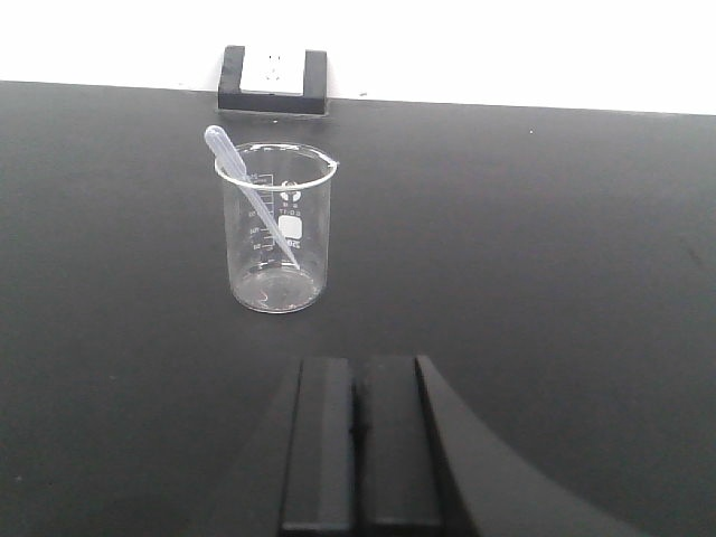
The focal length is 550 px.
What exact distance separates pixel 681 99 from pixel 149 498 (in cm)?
92.5

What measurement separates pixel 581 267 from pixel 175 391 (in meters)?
0.324

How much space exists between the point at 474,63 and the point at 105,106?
1.728ft

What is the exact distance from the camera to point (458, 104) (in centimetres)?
85.0

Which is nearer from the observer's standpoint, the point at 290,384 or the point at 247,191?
the point at 290,384

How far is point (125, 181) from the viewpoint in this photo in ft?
1.793

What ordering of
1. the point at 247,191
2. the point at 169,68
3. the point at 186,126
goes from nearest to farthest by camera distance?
the point at 247,191
the point at 186,126
the point at 169,68

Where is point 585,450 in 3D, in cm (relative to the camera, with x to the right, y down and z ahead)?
(11.9, 10.5, 29.2)

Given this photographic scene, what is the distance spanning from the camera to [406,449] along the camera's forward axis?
87 mm

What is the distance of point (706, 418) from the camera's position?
1.040 feet

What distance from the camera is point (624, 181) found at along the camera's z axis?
61.7 cm

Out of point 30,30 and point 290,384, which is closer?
point 290,384

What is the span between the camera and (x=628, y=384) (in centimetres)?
33.8

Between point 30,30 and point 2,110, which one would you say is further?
point 30,30

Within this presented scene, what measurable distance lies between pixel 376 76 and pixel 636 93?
402mm

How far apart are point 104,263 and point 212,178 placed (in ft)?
0.572

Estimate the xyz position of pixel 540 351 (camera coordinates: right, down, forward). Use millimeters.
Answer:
(118, 65, 358)

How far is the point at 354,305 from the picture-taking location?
389mm

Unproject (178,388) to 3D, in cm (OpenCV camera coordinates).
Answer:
(-10.1, 7.8, 31.2)

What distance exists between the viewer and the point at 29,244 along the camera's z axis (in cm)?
43.6

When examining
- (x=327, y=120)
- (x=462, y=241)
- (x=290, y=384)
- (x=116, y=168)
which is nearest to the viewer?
(x=290, y=384)

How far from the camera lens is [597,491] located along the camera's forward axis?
10.67 inches

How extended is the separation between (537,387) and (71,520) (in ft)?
0.822
